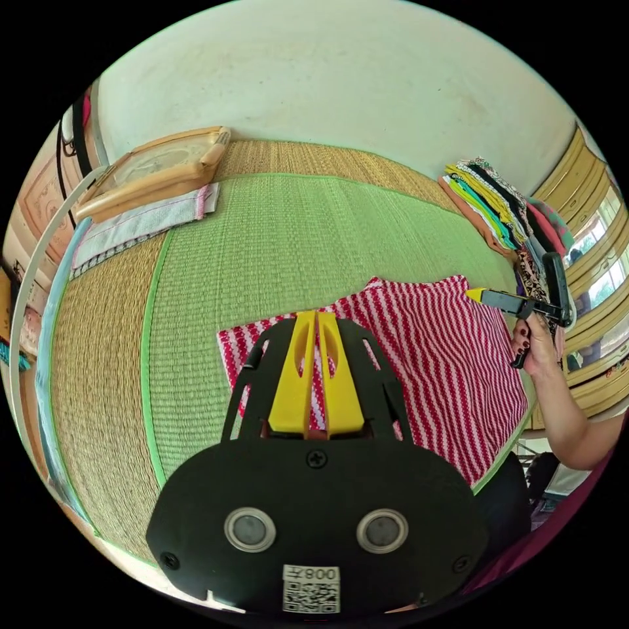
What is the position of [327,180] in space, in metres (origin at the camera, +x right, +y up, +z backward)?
(0.027, 0.407, -0.446)

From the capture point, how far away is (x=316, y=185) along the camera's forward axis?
42.7 cm

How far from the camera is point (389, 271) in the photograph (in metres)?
0.359

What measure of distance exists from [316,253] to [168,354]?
301 mm

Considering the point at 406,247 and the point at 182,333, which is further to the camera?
the point at 406,247

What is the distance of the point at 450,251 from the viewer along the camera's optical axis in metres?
0.470

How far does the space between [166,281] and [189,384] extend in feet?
0.590

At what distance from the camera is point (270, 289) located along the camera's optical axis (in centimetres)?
28.5

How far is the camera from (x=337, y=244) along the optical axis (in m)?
0.355

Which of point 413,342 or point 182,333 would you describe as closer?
point 182,333

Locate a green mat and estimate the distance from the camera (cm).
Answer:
[261,248], 31.1 cm

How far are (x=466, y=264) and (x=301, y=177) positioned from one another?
0.580m

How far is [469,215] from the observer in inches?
25.47

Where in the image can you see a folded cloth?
[140,223]

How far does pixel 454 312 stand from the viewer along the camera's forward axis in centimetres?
34.5

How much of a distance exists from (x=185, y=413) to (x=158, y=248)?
0.312m

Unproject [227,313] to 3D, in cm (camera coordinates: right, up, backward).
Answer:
(-13.4, 1.1, -25.5)

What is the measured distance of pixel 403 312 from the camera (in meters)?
0.310
